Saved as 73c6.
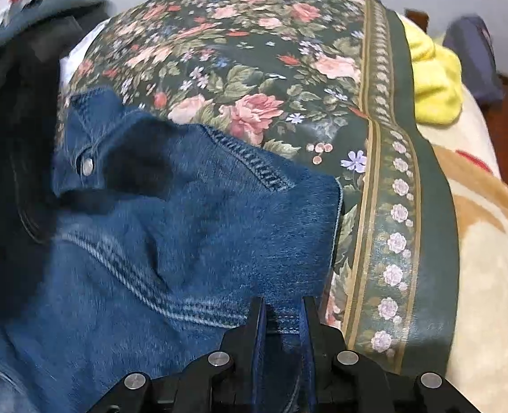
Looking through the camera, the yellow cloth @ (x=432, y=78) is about 10.0 inches away.
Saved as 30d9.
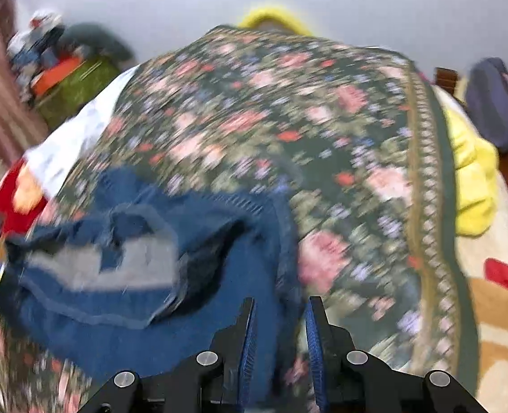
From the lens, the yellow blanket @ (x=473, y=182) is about 10.6 inches away.
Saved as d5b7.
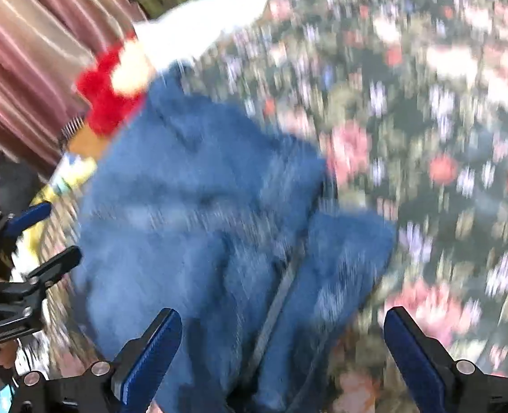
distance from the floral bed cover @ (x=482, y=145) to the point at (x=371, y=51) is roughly 5.6 inches
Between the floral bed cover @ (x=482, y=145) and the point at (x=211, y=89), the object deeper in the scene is the point at (x=211, y=89).
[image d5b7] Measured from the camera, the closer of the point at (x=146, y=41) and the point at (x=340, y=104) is the point at (x=340, y=104).
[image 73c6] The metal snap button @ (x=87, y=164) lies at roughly 10.7 inches from the camera.
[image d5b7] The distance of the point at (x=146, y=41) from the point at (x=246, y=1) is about 8.6 inches.
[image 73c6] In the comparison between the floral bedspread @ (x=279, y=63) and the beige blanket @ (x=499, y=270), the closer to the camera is the beige blanket.
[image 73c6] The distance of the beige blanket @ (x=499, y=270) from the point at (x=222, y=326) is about 6.6 inches.
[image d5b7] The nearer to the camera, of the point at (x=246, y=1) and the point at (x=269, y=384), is the point at (x=269, y=384).
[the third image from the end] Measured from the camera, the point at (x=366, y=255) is 5.7 inches away.
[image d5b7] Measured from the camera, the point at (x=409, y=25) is 11.9 inches away.
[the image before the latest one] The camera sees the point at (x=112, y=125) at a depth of 22.5 inches.
